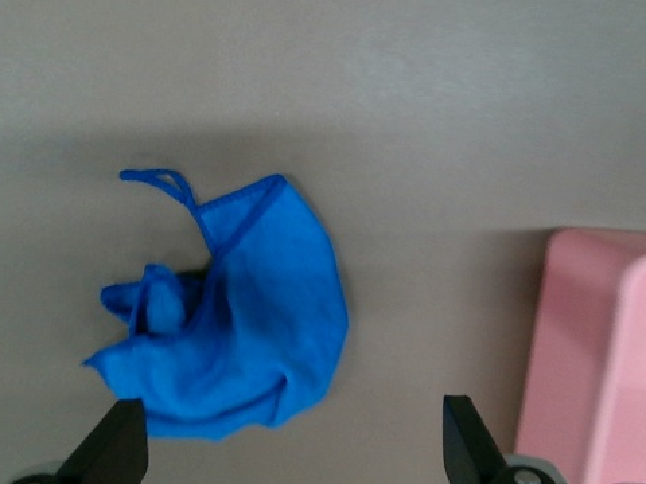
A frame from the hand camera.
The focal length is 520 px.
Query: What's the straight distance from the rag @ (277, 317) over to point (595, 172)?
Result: approximately 21.2 cm
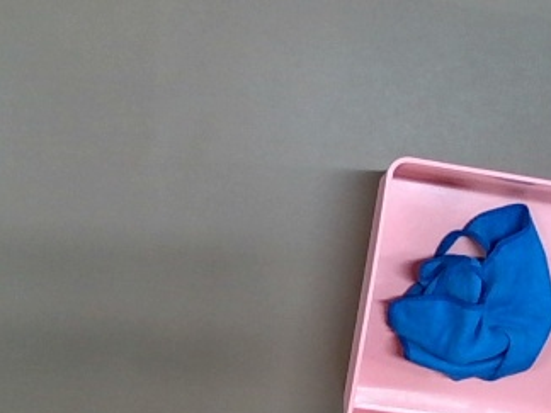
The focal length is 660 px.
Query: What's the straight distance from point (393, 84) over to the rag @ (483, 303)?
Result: approximately 20.5 cm
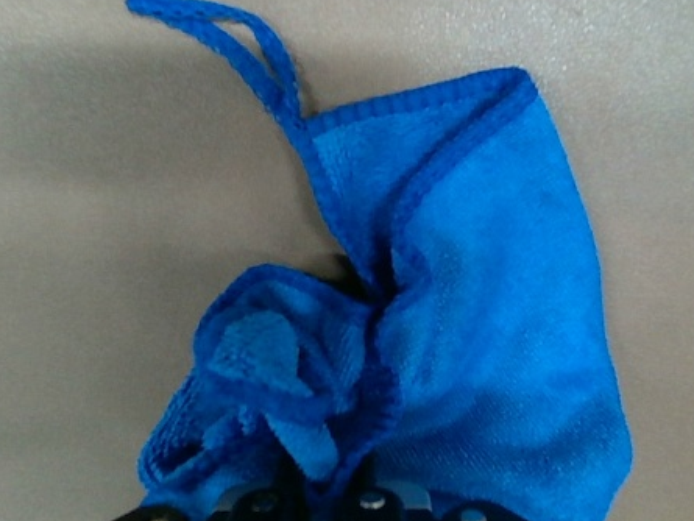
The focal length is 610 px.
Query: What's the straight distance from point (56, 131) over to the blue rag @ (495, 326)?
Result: approximately 12.0 cm
